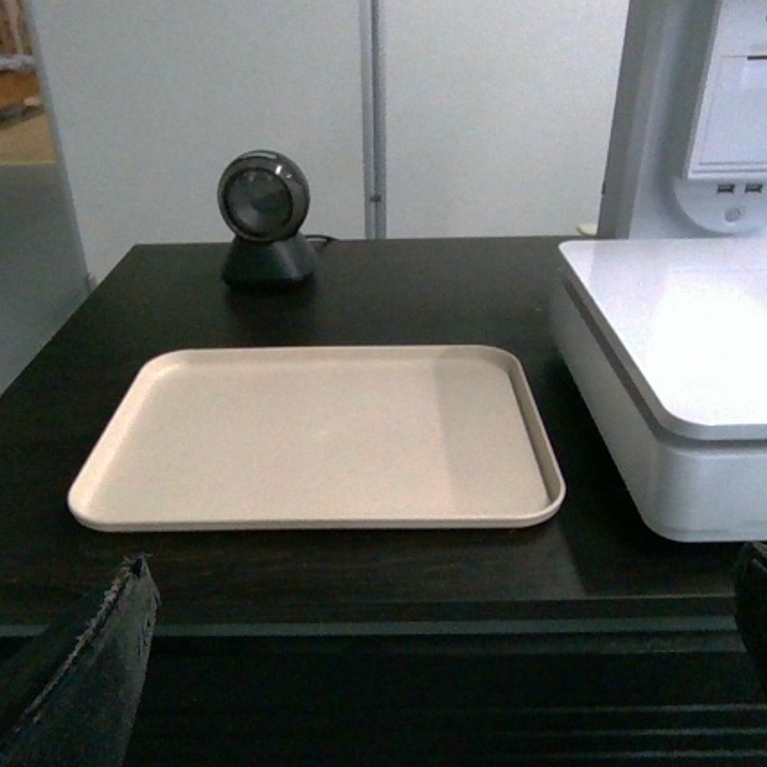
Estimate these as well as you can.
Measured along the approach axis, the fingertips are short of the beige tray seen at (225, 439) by 35.4 centimeters.
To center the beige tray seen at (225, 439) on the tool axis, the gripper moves 11.4 centimeters left and 21.1 centimeters down.
